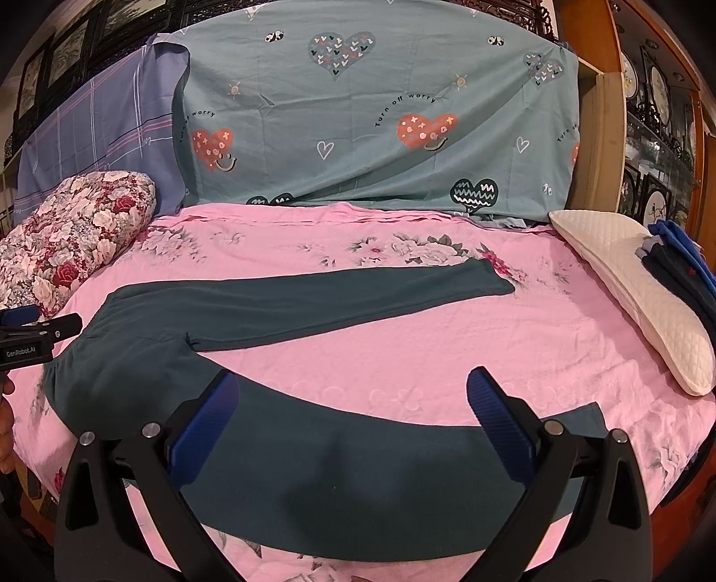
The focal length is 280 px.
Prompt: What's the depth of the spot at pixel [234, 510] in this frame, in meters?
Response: 0.140

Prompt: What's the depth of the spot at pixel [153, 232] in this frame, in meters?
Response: 0.621

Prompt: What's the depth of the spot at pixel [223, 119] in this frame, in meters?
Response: 0.595

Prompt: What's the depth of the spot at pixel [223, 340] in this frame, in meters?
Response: 0.311

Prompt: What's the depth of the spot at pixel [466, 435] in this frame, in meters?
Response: 0.204

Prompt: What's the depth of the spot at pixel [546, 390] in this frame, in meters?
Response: 0.248

